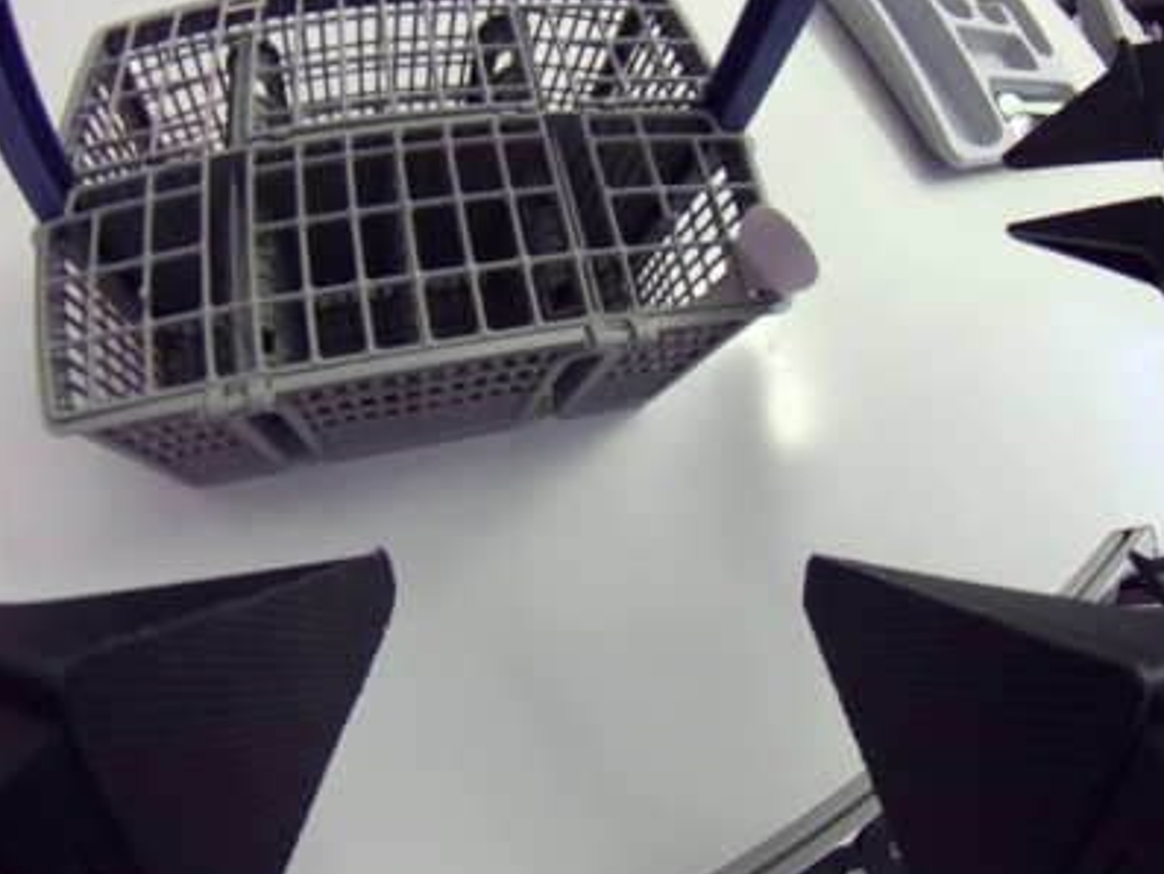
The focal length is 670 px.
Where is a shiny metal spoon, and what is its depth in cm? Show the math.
Position in the image: (775, 244)
Edges: (739, 223), (805, 289)
Apparent size = √((805 - 739)² + (289 - 223)²) = 93 px
Physical size ≈ 2.6 cm
Distance from the camera = focal length · physical size / apparent size = 670 · 2.6 / 93 = 18.7 cm
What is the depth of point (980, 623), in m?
0.060
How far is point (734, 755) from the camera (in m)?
0.270
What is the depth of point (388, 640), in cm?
24.8
